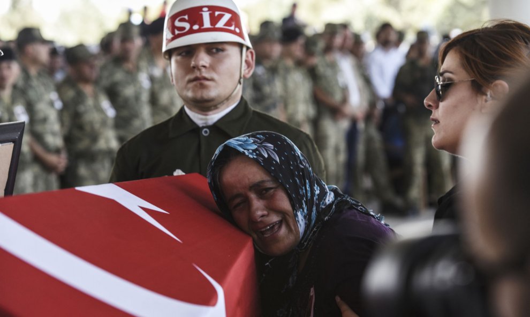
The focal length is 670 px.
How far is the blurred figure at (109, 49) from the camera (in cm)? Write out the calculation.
Opposite edges: (109, 32), (109, 60)
True size ≈ 36.4 cm
Size in the image = 60 - 32 = 28 px
Depth = focal length * true size / size in the image = 670 * 36.4 / 28 = 871.0 cm
